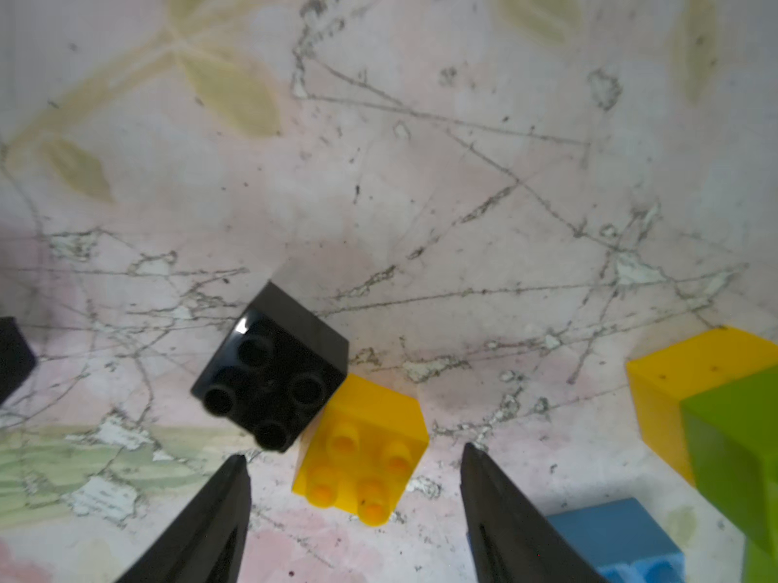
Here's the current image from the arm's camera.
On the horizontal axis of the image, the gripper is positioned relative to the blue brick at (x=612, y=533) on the left.
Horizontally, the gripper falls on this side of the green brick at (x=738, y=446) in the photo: left
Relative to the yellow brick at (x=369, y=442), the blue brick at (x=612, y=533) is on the right in the image.
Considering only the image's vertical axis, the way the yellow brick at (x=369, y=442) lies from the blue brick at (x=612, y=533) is up.
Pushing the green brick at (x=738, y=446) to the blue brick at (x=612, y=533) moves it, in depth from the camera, farther
